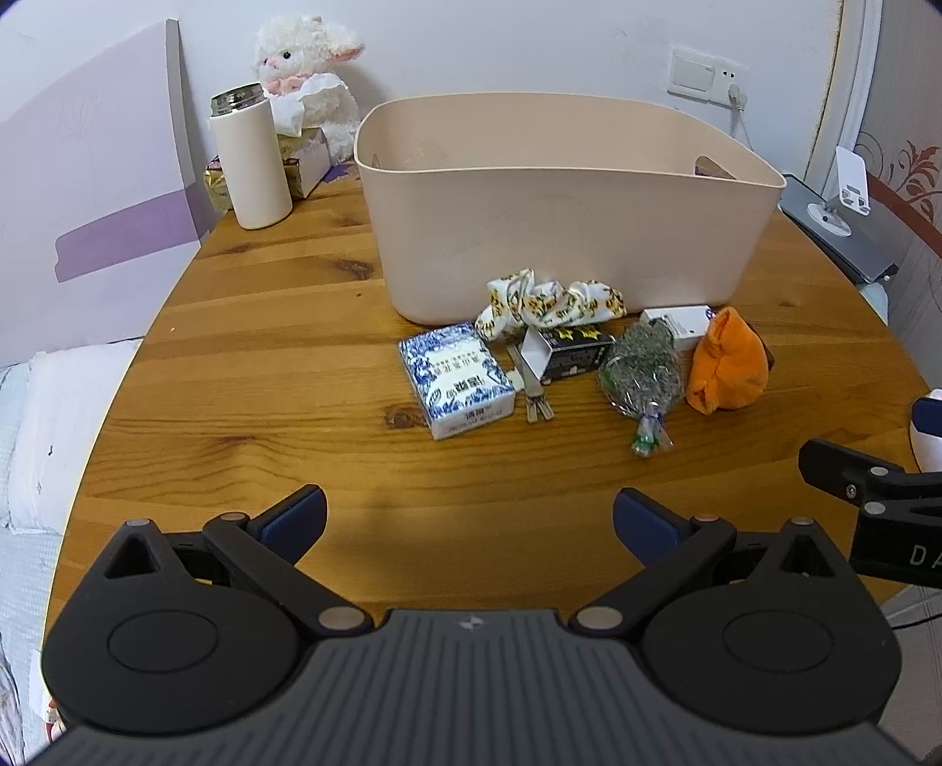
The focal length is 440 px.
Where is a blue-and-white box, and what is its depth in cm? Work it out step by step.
Position in the image: (456, 383)
Endpoints: (415, 393), (497, 363)
Size in pixels = √((497 - 415)² + (393 - 363)²) = 87 px
True size ≈ 4.8 cm
Distance from the camera = focal length × true size / size in pixels = 440 × 4.8 / 87 = 24.3 cm
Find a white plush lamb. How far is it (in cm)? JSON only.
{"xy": [307, 64], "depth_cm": 42.5}
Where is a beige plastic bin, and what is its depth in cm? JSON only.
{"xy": [560, 195], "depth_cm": 21.2}
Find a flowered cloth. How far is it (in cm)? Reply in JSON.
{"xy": [547, 303], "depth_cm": 22.7}
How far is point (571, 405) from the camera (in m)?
0.252
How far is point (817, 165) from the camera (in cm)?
63.6
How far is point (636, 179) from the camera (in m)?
0.205
